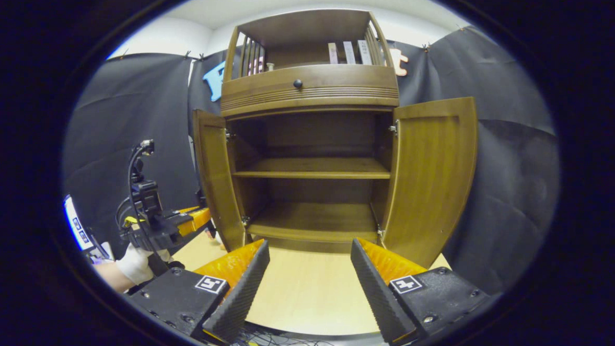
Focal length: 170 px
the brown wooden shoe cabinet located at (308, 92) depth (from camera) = 43.4 centimetres
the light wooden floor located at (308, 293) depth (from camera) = 40.2 centimetres
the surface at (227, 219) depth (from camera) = 48.6 centimetres
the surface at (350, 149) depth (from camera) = 82.4 centimetres
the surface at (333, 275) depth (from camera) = 48.6 centimetres
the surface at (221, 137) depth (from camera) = 46.7 centimetres
